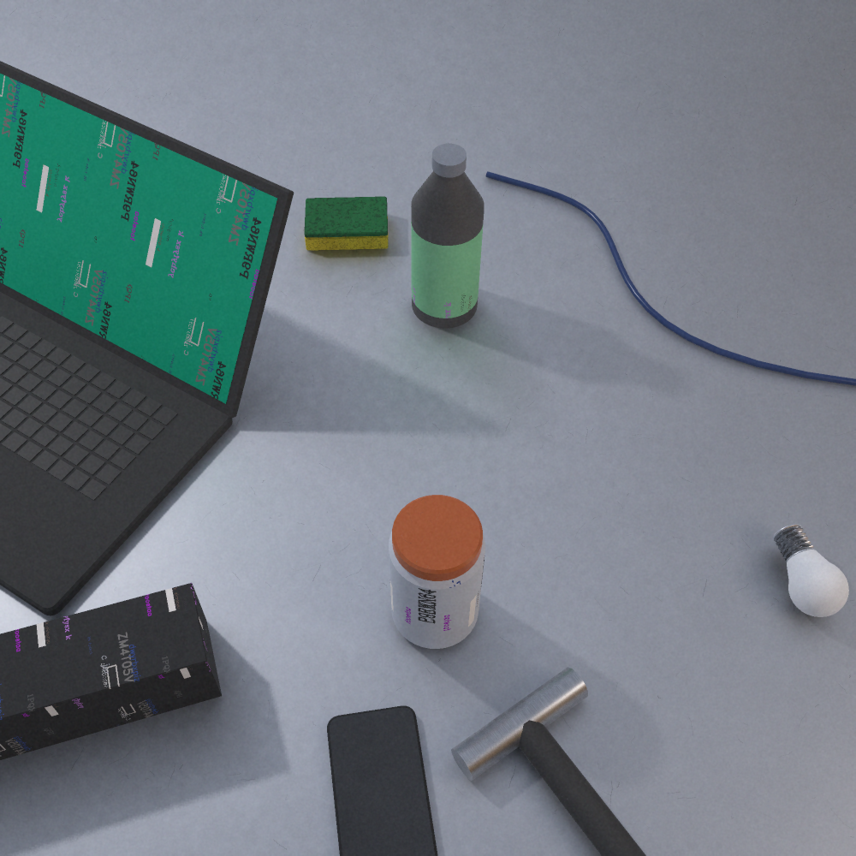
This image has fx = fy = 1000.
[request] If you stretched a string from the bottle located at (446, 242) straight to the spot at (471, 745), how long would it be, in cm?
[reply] About 43.8 centimeters
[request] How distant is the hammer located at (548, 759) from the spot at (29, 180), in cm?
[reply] About 70.6 centimeters
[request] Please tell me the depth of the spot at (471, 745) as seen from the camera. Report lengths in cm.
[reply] About 73.0 centimeters
